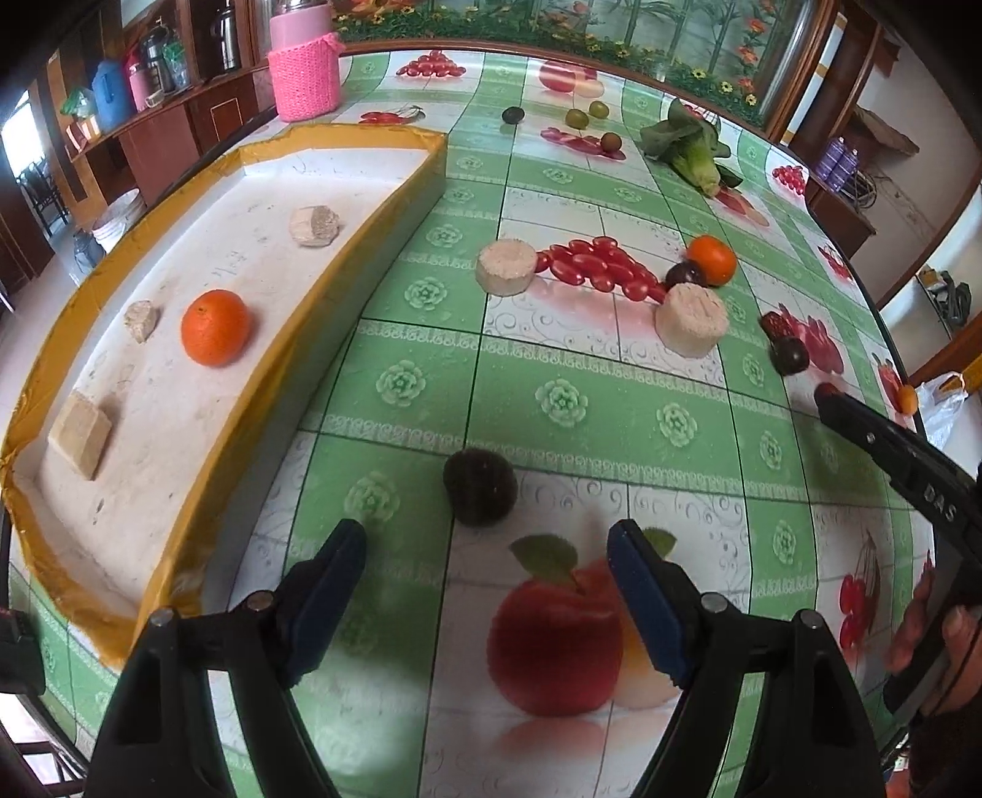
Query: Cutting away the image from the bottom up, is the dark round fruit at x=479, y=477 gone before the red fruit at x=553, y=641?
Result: No.
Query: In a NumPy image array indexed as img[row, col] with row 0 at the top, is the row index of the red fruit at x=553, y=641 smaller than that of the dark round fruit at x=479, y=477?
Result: No.
